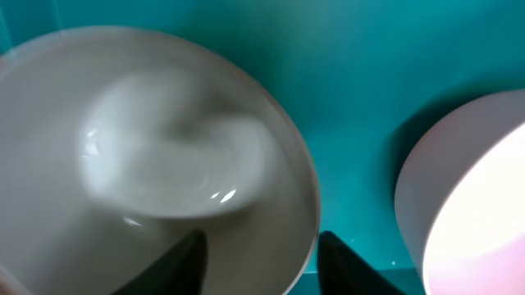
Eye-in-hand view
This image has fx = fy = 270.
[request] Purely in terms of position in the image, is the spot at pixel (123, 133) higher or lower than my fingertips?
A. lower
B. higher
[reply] B
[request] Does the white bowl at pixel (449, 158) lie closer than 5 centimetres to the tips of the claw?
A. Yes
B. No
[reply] B
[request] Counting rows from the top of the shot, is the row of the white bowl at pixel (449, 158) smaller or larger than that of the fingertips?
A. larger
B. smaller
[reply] B
